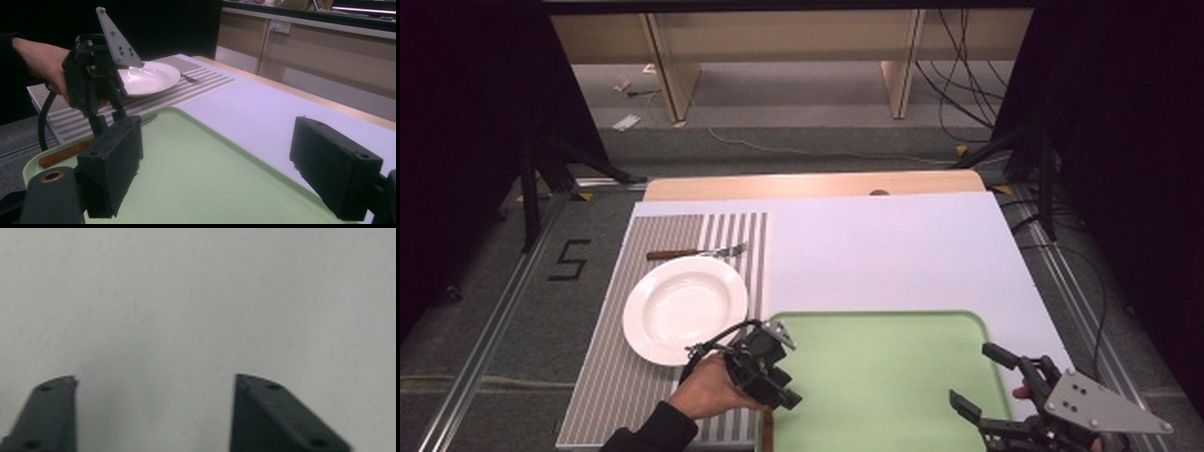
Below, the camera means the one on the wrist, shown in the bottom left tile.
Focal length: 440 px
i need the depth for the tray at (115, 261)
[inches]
5.8 in
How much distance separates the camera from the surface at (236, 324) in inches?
6.4 in
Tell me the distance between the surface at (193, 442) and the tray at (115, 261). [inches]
2.6 in
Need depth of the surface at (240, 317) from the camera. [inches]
6.5 in
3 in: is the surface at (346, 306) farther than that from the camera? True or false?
true
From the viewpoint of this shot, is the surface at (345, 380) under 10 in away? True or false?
true
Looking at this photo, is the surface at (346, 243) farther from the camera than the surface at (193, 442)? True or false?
true
